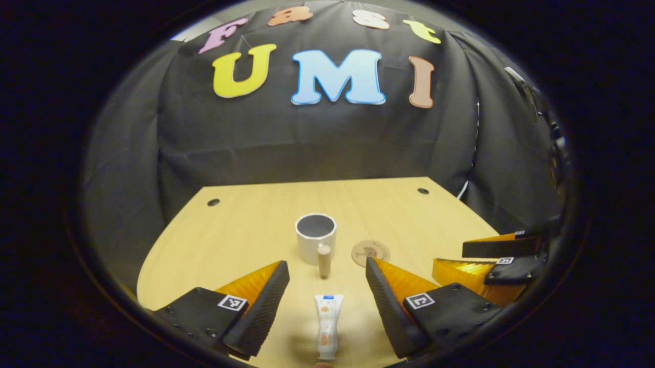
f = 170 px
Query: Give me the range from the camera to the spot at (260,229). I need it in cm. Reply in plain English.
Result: Maybe 42.3 cm.
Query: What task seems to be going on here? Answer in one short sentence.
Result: A gripper seems to be getting ready to handle the items on the table.
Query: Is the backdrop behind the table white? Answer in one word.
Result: No
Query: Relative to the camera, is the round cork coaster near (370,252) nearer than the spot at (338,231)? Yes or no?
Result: Yes
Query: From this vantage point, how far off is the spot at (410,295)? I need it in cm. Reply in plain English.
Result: Depth: 7.6 cm.
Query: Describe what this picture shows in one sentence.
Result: A fisheye view shows gripper fingers over a light wooden table with a white mug, a round brown coaster and a white handheld device on it, in front of a dark curtain with colourful letters.
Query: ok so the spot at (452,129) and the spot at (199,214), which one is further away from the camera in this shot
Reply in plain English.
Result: The spot at (452,129) is further away.
